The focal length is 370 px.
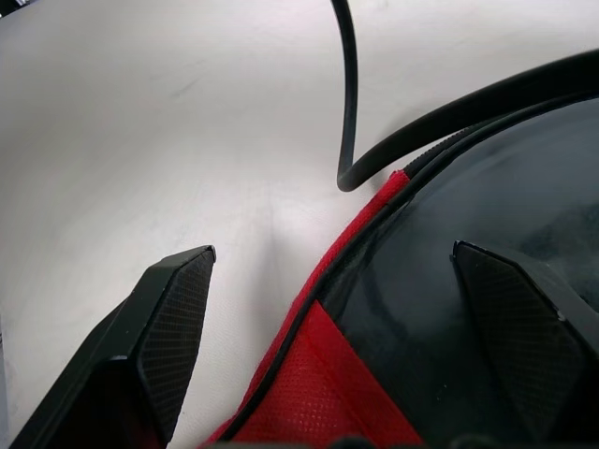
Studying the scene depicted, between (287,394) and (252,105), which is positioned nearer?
(287,394)

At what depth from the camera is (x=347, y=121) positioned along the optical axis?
0.152m

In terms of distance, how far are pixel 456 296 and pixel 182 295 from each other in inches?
2.83

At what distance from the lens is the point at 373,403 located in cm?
8.4

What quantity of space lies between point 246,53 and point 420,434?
196 millimetres

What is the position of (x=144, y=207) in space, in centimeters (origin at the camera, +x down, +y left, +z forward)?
(-0.8, 6.5, 16.0)

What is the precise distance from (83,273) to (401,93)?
0.491 ft

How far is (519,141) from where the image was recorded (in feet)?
0.383

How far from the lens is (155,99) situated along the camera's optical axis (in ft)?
0.673

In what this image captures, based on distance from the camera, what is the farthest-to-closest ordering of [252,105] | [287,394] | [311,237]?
[252,105] > [311,237] > [287,394]

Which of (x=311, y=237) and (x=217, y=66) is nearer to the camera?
(x=311, y=237)

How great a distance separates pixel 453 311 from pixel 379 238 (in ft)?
0.096

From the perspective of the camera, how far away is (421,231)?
0.111 m

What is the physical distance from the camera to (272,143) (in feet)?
0.529

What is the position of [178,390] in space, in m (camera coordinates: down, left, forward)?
(0.034, 0.024, 0.075)

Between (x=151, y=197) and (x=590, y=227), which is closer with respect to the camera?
(x=590, y=227)

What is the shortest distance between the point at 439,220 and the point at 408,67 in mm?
84

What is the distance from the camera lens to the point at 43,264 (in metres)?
0.156

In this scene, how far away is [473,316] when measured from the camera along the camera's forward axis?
0.097m

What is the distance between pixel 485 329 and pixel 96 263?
5.54 inches

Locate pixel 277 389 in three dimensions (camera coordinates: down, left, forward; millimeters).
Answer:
(41, 4, 92)

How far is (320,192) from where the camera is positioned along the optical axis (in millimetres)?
140

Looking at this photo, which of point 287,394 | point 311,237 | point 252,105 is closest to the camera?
point 287,394
